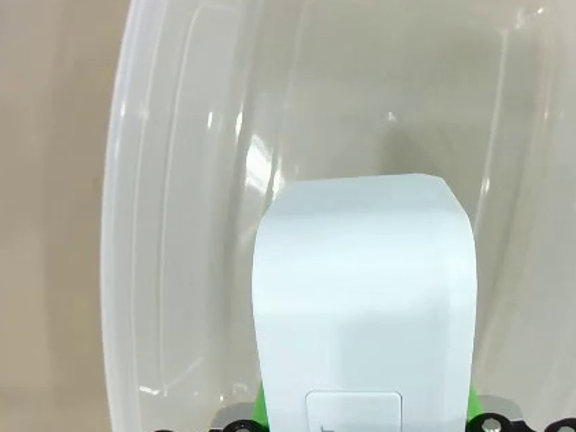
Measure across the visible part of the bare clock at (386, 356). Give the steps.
Actual span ≈ 4.2 cm
Edge pixels: (259, 359), (471, 355)
Span in the image = √((471 - 259)² + (359 - 355)²) = 212 px
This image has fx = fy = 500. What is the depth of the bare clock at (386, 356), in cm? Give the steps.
Depth = focal length × actual span / span in the image = 500 × 4.2 / 212 = 9.9 cm
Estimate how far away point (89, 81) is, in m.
0.27
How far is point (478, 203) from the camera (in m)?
0.28
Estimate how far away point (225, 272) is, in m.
0.29
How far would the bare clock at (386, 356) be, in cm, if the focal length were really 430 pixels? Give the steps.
Depth = focal length × actual span / span in the image = 430 × 4.2 / 212 = 8.5 cm
